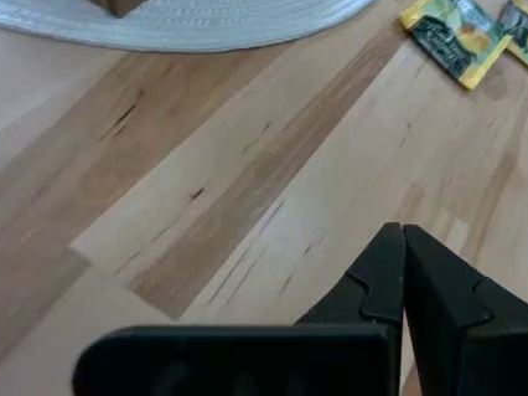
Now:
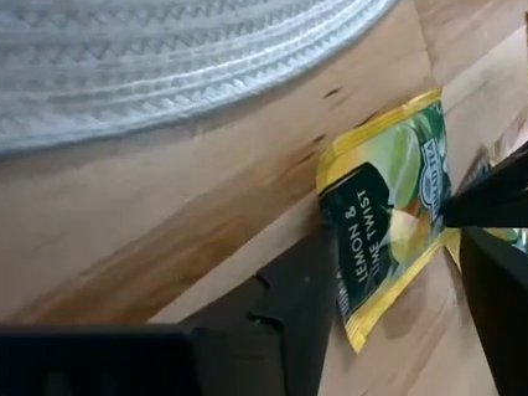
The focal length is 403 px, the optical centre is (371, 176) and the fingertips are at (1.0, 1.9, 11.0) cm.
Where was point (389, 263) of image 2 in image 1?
[469, 54]
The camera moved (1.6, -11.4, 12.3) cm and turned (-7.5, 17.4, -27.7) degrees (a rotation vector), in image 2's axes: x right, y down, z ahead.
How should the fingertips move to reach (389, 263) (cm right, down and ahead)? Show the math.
Same point in image 1: (469, 54)
Lens distortion: small
Without the rotation = (469, 54) rotated by (7.5, -17.4, 27.7) degrees = (408, 34)
Parallax in y = 34 - 263 = -229 px
Pixels from centre = 34 - 176 = -142 px
Depth = (focal length × move down - pixels from centre × move ahead) / parallax = (403 × (-11.4) - (-142) × 12.3) / (-229) = (-4594.2 - (-1746.6)) / (-229) = -2847.6 / (-229) = 12.4 cm
Right of the camera = (x - centre x) × depth / focal length = (389 - 371) × 12.4 / 403 = 0.6 cm
Down from the camera = (y - centre y) × depth / focal length = (263 - 176) × 12.4 / 403 = 2.7 cm
From the fingertips = (right, down, depth) - fingertips = (0.6, 2.7, 12.4) - (1.0, 1.9, 11.0) = (-0.4, 0.8, 1.4) cm
If I closed now, would that point be between the fingertips? maybe
